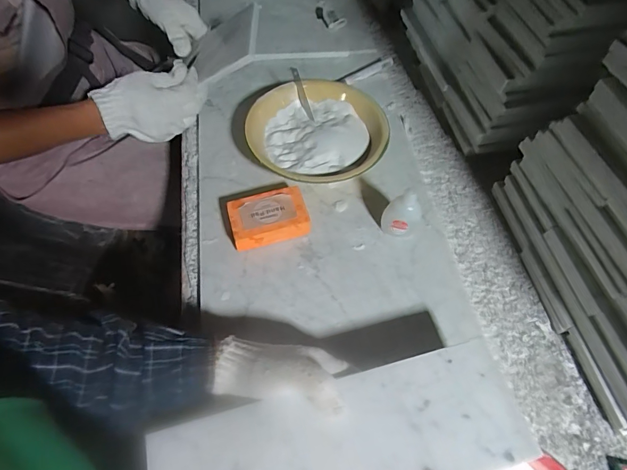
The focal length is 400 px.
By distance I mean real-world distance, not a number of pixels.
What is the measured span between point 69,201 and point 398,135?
20.32 inches

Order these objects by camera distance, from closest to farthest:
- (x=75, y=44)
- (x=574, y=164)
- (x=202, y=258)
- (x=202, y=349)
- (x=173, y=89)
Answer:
(x=202, y=349), (x=574, y=164), (x=202, y=258), (x=173, y=89), (x=75, y=44)

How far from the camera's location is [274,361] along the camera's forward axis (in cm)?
34.1

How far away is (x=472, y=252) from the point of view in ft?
1.640

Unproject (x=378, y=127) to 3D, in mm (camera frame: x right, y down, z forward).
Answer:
(88, -143, 532)

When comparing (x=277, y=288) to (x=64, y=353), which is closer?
(x=64, y=353)

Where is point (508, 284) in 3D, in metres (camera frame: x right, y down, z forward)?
(0.234, 0.059, 0.478)

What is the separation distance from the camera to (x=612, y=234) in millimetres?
382

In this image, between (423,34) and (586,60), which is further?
(423,34)

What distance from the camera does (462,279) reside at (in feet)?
1.567

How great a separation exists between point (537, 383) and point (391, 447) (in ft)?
0.651

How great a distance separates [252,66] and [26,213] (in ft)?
1.566

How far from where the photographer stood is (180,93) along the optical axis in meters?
0.531

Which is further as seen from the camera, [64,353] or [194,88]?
[194,88]

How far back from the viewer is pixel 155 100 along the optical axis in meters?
0.515

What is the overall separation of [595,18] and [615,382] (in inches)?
14.04

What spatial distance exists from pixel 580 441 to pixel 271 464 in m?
0.307

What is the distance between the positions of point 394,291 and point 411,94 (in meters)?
0.355

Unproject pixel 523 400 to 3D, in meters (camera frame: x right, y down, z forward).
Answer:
(0.216, 0.170, 0.410)

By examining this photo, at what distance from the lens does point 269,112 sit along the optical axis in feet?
1.869

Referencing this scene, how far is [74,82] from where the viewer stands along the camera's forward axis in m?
0.617

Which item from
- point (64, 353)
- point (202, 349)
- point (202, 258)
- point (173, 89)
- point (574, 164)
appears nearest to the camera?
point (64, 353)

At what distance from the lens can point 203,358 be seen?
13.54 inches
